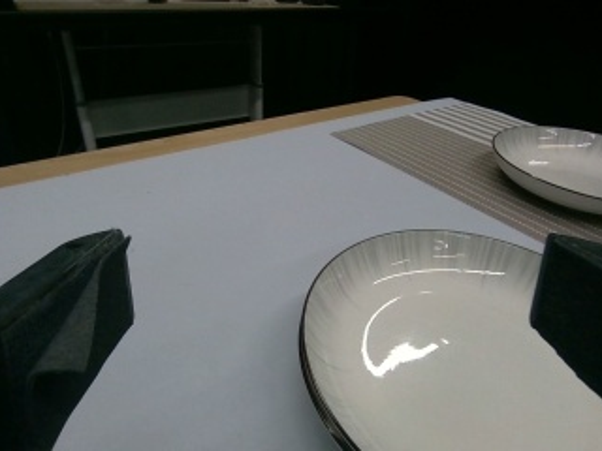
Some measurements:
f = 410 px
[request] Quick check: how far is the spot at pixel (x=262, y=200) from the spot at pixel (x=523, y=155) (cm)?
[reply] Estimated: 32.5 centimetres.
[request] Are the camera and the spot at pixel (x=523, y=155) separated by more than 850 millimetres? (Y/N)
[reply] N.
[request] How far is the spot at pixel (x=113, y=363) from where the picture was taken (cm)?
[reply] That's 21.6 centimetres.
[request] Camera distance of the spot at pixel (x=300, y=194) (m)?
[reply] It's roughly 0.387 metres from the lens.
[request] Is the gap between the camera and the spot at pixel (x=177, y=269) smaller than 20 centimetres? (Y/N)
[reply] N.
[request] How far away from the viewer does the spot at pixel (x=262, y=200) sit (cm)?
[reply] Estimated at 37.4 centimetres.
